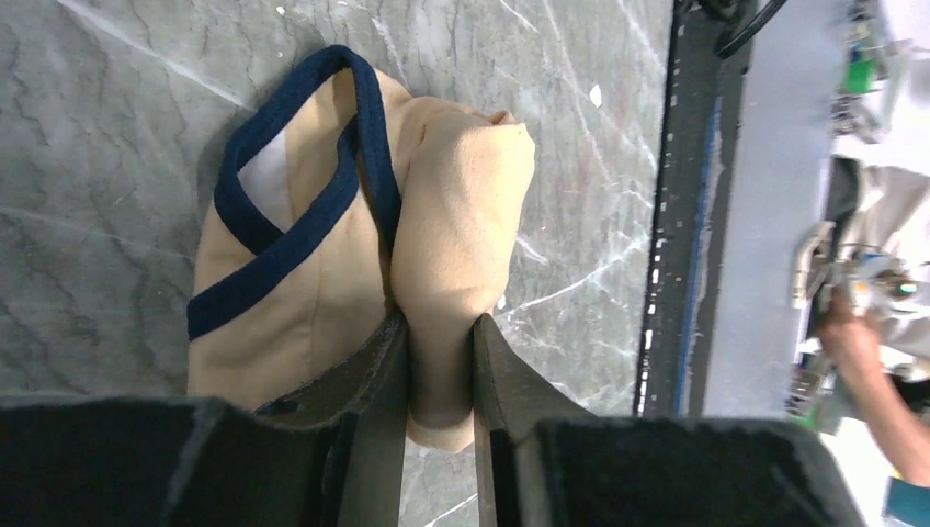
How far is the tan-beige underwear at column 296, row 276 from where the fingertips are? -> 52 millimeters
